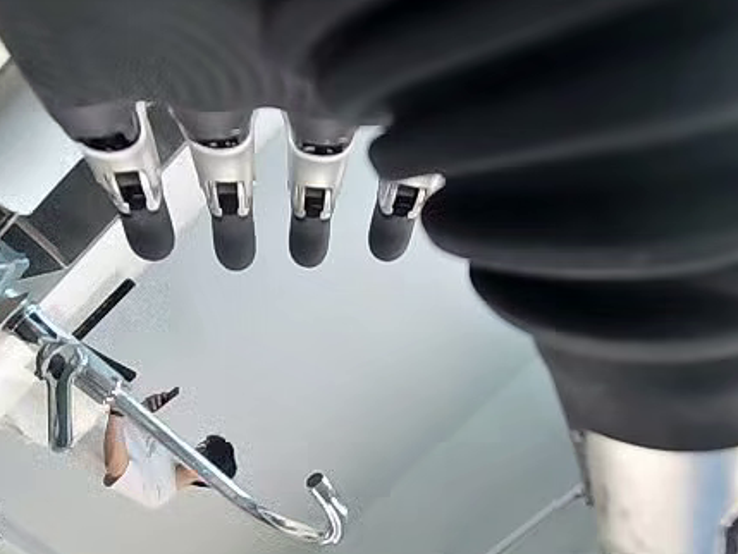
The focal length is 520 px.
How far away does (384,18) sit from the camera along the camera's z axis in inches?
2.28

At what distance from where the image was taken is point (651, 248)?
0.057 m

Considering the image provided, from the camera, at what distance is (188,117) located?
118 millimetres

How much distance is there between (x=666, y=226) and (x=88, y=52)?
7.7cm

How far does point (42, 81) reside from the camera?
0.081 m

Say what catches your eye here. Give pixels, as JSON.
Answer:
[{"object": "faucet", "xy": [190, 461]}]

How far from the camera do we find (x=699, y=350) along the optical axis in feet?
0.209

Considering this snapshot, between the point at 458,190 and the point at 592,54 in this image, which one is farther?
the point at 458,190

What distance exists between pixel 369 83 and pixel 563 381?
2.40 inches

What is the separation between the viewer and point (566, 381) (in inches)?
3.58

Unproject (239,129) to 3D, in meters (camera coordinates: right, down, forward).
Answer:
(-0.033, -0.038, 0.136)

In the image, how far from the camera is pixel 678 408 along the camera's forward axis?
75mm

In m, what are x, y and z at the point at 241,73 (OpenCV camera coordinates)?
(-0.018, -0.028, 0.075)

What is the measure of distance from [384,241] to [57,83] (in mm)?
140

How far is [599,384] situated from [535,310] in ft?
0.055

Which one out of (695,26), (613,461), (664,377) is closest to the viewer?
(695,26)

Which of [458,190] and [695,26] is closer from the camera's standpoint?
[695,26]

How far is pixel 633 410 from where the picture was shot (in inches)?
3.12
